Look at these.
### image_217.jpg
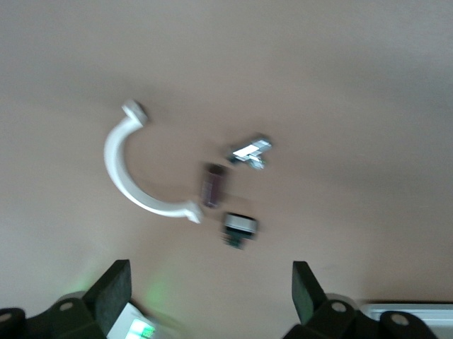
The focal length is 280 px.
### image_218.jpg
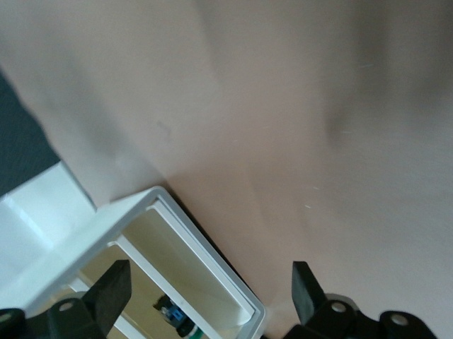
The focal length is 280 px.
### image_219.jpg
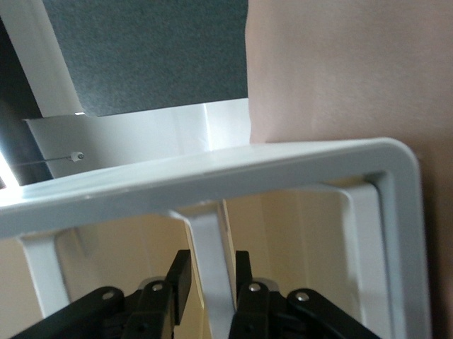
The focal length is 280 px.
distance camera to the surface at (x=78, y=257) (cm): 12
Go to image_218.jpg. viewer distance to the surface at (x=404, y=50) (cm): 13
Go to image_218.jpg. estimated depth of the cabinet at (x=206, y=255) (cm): 41
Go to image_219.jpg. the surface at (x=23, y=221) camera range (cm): 10
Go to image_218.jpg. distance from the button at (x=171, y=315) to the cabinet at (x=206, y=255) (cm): 10
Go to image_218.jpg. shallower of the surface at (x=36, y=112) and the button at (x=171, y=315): button at (x=171, y=315)
